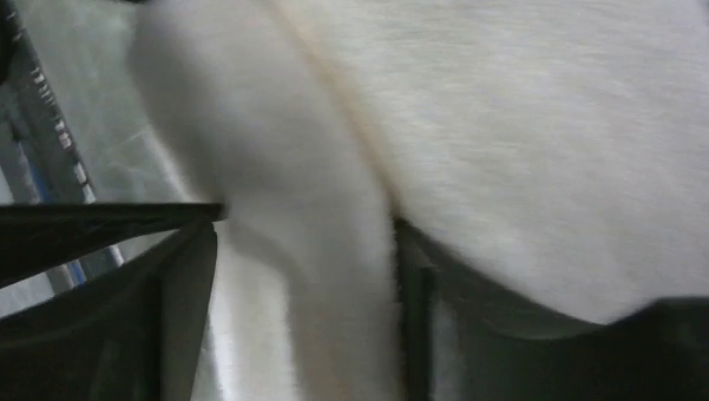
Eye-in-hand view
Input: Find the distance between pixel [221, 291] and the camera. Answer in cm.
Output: 15.7
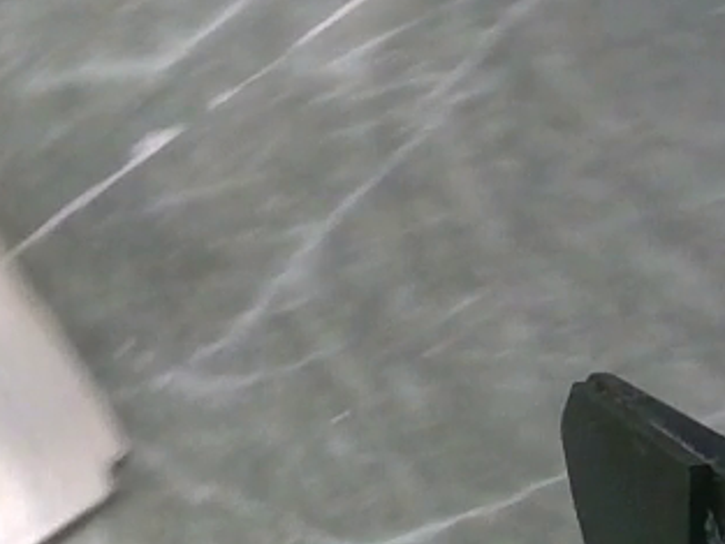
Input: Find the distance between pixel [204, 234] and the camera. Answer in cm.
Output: 42.6
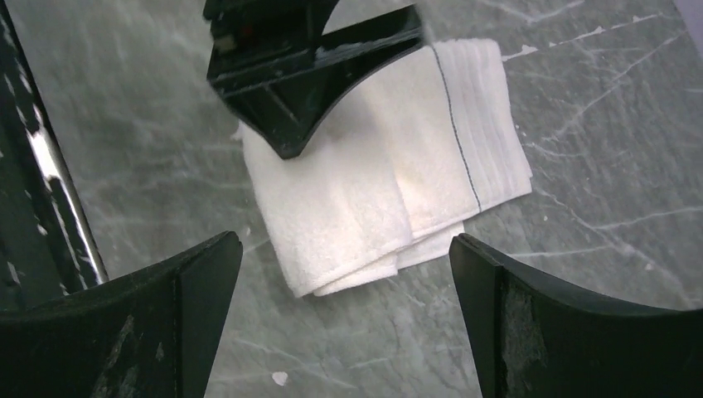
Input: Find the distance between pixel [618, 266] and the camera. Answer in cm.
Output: 36.1
